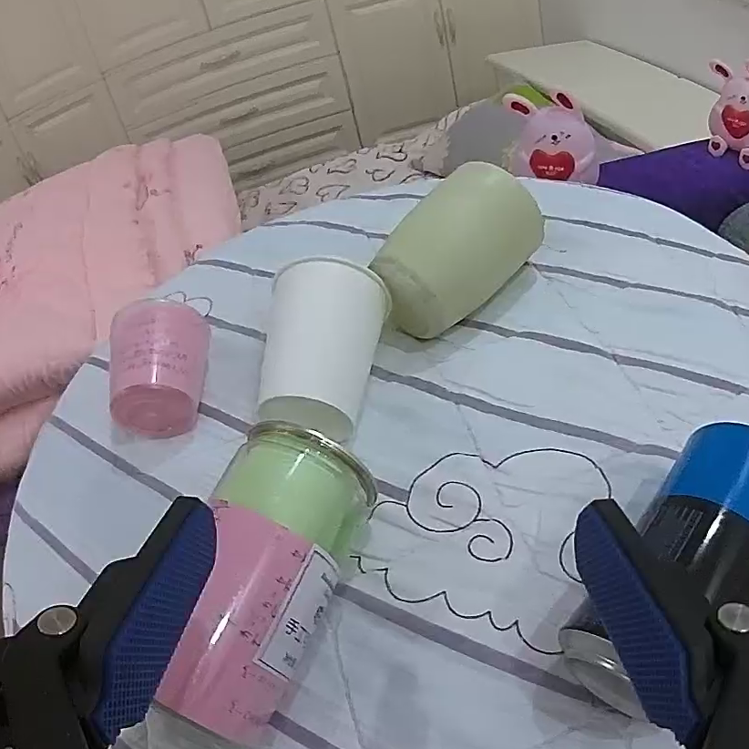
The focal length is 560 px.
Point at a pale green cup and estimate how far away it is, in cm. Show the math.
Location: (460, 244)
Endpoints: (413, 208), (496, 292)
Size in pixels = sqrt((496 - 413)^2 + (292 - 208)^2) = 118 px
True size: about 7.2 cm
Distance = focal length * true size / size in pixels = 560 * 7.2 / 118 = 34.2 cm
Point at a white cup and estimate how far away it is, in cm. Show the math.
Location: (329, 306)
Endpoints: (268, 330), (373, 360)
Size in pixels = sqrt((373 - 268)^2 + (360 - 330)^2) = 109 px
True size: about 6.0 cm
Distance = focal length * true size / size in pixels = 560 * 6.0 / 109 = 30.8 cm
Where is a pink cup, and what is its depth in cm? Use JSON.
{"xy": [157, 339], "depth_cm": 32.0}
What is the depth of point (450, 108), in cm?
197.9
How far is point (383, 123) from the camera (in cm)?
195.2
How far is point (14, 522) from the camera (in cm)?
30.5
